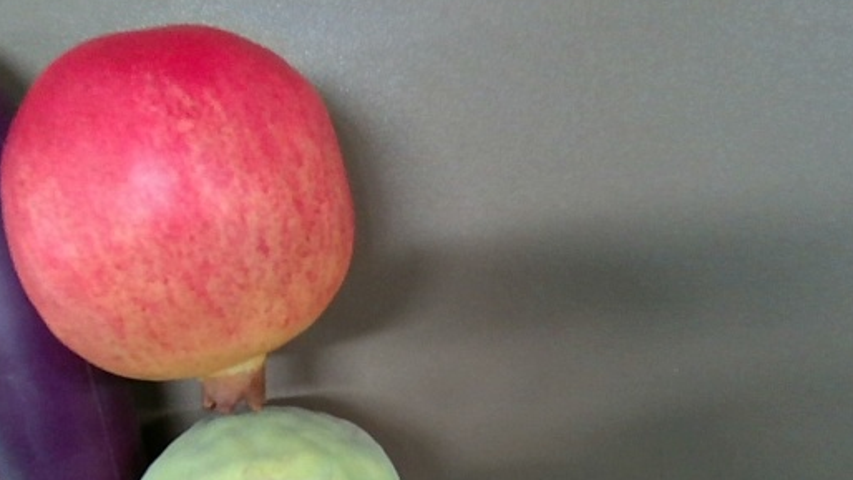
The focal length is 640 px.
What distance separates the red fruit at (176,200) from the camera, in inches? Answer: 4.4 inches
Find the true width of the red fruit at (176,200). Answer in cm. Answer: 7.2 centimetres
